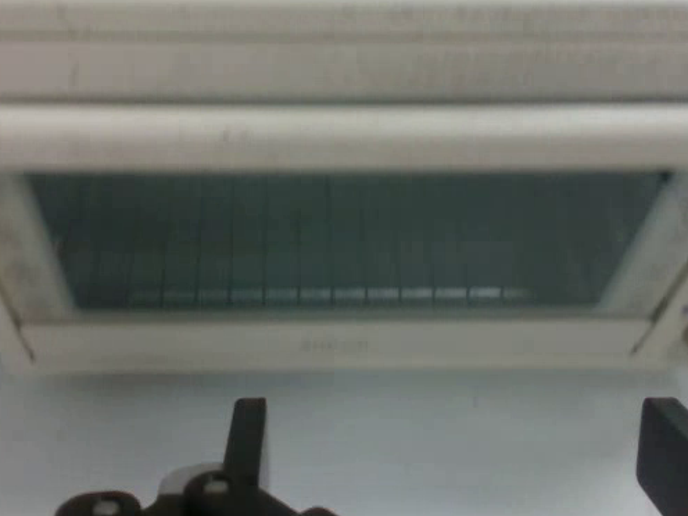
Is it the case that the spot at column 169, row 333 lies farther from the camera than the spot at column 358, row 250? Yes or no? no
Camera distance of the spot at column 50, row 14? ~0.328m
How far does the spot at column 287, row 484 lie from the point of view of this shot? ~0.531m
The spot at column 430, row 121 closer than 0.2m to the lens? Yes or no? no
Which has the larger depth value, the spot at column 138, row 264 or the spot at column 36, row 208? the spot at column 138, row 264
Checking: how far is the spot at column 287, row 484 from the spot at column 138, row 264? ~0.189m
